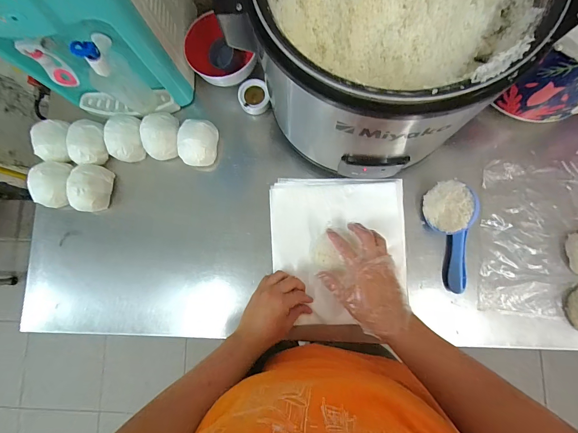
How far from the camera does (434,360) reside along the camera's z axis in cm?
41.0

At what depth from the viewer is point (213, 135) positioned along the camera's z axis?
61.9 cm

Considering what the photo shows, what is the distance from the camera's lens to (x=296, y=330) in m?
0.566

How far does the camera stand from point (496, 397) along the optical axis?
1.192ft

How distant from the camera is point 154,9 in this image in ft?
1.647

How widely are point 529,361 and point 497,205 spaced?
1073mm

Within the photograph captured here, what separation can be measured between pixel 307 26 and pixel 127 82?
1.130ft

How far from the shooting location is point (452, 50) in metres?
0.400

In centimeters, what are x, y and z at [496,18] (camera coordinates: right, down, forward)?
(27.6, -26.3, 40.0)

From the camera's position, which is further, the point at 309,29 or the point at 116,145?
the point at 116,145

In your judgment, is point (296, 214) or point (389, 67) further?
point (296, 214)

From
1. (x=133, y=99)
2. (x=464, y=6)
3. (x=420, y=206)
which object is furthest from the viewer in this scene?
(x=420, y=206)

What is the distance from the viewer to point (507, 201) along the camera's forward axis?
0.599 m

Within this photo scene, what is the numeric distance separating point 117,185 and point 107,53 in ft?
0.876

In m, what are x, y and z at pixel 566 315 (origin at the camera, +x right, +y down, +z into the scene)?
(0.508, 0.182, 0.552)

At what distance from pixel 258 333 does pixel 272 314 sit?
0.037 meters

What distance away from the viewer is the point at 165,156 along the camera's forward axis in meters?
0.624

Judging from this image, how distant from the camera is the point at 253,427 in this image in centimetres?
25.4

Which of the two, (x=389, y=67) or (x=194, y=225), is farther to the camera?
(x=194, y=225)

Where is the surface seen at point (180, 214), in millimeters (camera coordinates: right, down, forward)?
(-236, -4, 657)

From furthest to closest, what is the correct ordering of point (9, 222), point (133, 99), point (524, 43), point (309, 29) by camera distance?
point (9, 222) > point (133, 99) > point (309, 29) > point (524, 43)

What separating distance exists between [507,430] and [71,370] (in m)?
1.767

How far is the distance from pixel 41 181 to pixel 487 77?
2.519 ft
